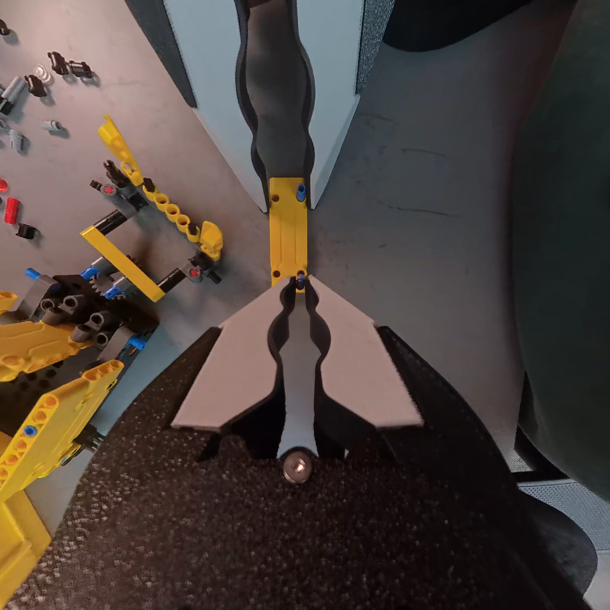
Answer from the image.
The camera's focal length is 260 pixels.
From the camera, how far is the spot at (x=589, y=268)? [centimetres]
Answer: around 13.8 cm
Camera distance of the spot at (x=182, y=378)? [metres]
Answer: around 0.076 m
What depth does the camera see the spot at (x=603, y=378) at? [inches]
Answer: around 5.5 in
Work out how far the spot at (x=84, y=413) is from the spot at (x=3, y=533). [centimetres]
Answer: around 10.6 cm
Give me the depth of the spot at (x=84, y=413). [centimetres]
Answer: around 13.7 cm
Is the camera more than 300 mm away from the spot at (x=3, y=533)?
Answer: no
